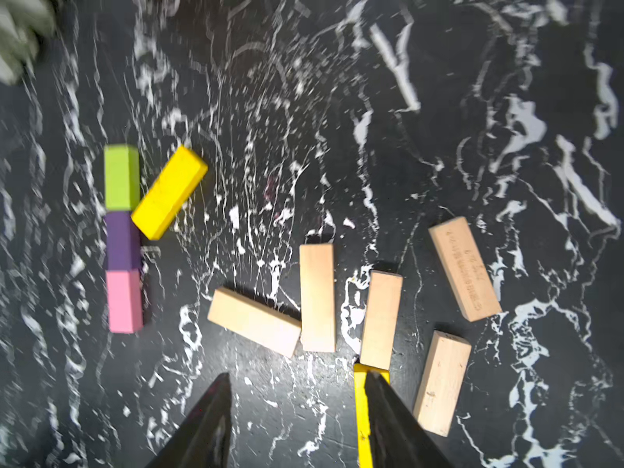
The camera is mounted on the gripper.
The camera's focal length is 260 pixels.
Does the tan wood block located at (453,239) lie left or right of the jaws? Right, judging by the image.
How far do I need to slide sideways to line up with the green block located at (120,155) in centimeters? About 18.8 cm to the left.
Left of the end effector or right of it, where's the purple block located at (123,234)? The answer is left.
Sideways and up-down adjustment to point the claw at the yellow block located at (185,169) in centimeters? Jog 11.5 cm to the left and 2.8 cm up.
From the jaws, how far left or right is the pink block located at (123,281) in centimeters? I'd say 18.8 cm to the left.
remaining fingertip advance to the pink block located at (123,281) in centimeters? Roughly 16.1 cm.
Would the gripper still be short of the yellow block located at (185,169) after advancing 30 cm in the direction it points? No
